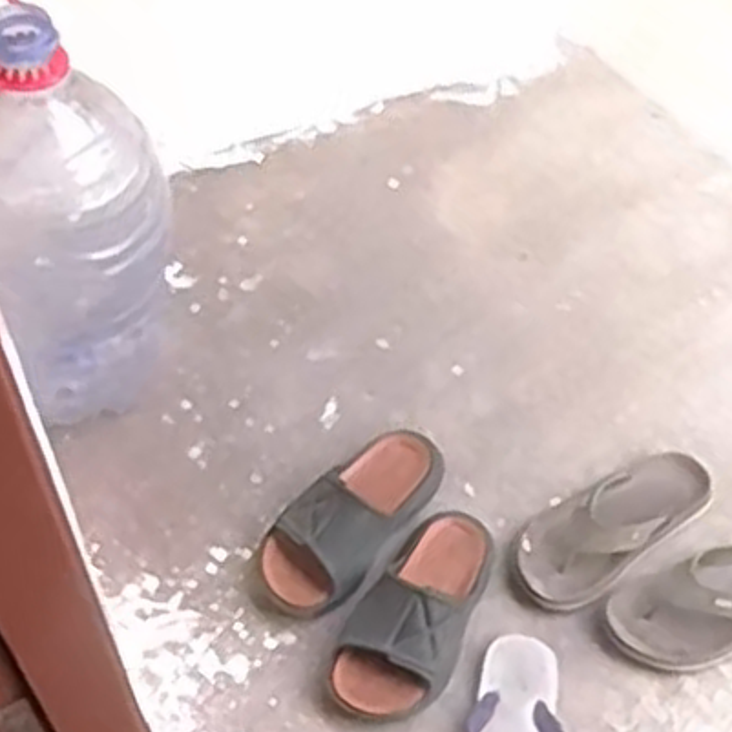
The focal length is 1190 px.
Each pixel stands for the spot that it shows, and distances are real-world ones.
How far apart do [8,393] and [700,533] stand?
0.898 meters

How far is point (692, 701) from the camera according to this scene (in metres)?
1.162

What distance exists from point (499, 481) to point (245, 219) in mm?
473

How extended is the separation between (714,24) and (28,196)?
1.066m

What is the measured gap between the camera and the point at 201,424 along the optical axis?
1.337 meters

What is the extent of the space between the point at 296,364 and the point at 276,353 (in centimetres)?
2.8

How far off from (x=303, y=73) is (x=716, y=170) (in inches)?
22.74

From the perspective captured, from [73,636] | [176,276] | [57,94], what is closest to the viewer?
[73,636]

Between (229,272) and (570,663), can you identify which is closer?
(570,663)

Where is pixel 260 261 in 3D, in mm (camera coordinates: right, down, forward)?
(-130, -124, 1484)

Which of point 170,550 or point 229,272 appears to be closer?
point 170,550

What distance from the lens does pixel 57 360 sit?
1.269 meters

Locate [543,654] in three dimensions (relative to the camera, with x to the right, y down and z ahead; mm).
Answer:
(180, 293, 1182)

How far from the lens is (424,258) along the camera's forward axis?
1.491m

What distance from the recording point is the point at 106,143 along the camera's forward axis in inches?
44.14

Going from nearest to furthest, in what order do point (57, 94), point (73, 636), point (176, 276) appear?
point (73, 636), point (57, 94), point (176, 276)

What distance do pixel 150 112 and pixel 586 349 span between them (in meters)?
0.608

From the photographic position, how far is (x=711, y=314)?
1501 millimetres

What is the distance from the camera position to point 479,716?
1126mm

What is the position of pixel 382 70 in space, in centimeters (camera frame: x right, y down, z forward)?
(2.2, -39.4, 167.3)

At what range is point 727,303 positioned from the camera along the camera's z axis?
1517mm

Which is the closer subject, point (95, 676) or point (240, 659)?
point (95, 676)

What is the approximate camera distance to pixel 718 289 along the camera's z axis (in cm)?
153.0
